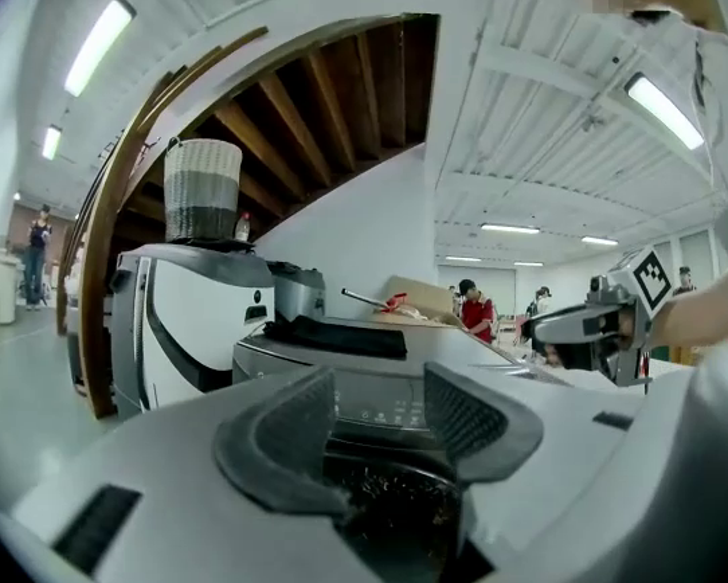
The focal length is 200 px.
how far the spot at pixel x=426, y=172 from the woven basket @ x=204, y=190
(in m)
Estimated: 1.975m.
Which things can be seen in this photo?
There is a woven basket, a bottle, some appliances, a black cloth, a wooden staircase, a gripper with a square black-and-white marker, and several people.
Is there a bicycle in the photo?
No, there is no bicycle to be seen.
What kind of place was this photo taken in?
It was taken in a large indoor room with a white ceiling, long bright lights and a staircase.
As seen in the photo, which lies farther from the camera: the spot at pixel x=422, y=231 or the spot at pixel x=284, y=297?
the spot at pixel x=422, y=231
